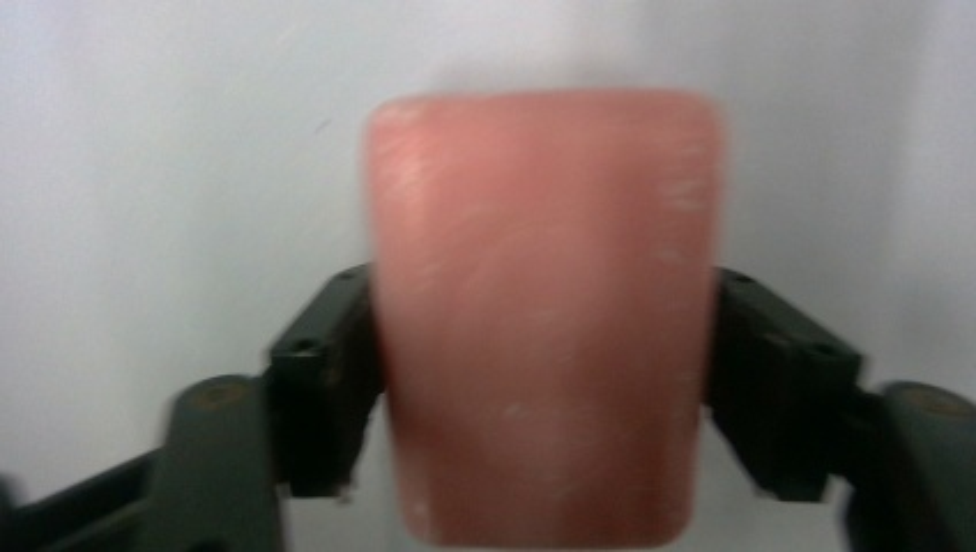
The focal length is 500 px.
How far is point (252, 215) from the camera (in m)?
0.10
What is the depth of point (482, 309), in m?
0.07
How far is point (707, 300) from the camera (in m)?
0.07
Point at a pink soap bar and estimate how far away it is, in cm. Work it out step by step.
Pixel: (542, 311)
Edges: (378, 318), (710, 318)
Size in pixels = 710 - 378 = 332 px
Actual size ≈ 4.5 cm
Depth = focal length · actual size / size in pixels = 500 · 4.5 / 332 = 6.8 cm
